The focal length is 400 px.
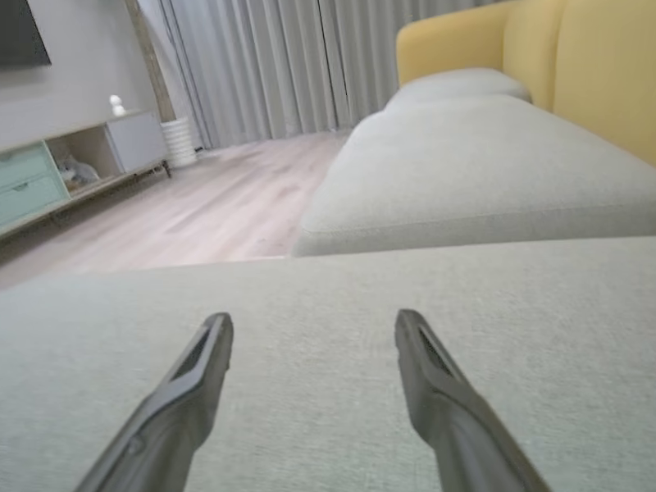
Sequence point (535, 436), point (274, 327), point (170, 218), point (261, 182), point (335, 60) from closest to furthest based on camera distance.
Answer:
point (535, 436)
point (274, 327)
point (170, 218)
point (261, 182)
point (335, 60)

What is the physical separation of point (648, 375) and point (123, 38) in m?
3.795

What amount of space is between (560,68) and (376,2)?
94.69 inches

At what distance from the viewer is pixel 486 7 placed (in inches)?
97.14

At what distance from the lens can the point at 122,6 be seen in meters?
3.175

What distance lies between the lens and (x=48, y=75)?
2.500 m

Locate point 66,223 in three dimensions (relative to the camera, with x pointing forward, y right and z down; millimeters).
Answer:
(2350, -1560, -138)

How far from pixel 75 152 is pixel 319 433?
9.885ft

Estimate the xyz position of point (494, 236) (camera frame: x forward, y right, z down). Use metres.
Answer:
(0.549, 0.220, -0.011)

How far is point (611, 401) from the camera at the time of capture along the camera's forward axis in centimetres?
19.2

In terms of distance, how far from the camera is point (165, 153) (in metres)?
3.036

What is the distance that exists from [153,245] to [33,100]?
148.6 cm

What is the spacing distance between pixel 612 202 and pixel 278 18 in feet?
11.671

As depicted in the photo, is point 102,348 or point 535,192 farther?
point 535,192

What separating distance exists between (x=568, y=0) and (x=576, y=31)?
23.6 centimetres

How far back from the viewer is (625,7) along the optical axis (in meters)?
0.831

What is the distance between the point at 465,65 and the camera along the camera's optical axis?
8.282 ft

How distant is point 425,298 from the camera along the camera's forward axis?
301 mm

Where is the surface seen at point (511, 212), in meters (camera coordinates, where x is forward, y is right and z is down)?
(0.552, 0.242, -0.043)

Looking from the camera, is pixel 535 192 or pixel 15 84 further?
pixel 15 84

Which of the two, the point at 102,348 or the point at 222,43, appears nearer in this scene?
the point at 102,348

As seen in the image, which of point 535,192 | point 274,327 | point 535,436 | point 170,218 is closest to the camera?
point 535,436

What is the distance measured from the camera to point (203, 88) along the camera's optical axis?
3864mm
